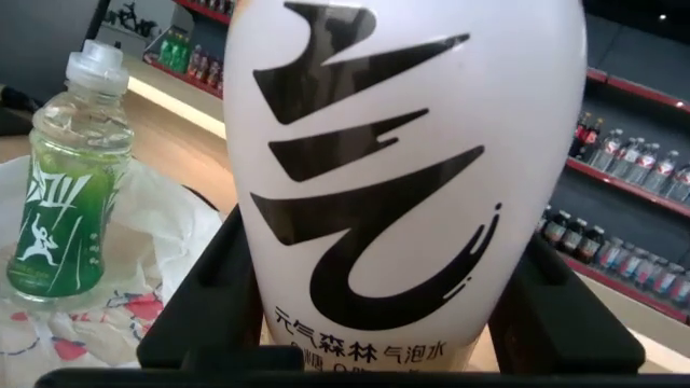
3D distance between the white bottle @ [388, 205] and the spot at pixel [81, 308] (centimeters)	37.5
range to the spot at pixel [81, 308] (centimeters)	32.3
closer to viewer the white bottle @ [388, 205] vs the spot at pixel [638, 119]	white bottle @ [388, 205]
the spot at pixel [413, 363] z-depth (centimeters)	7.9
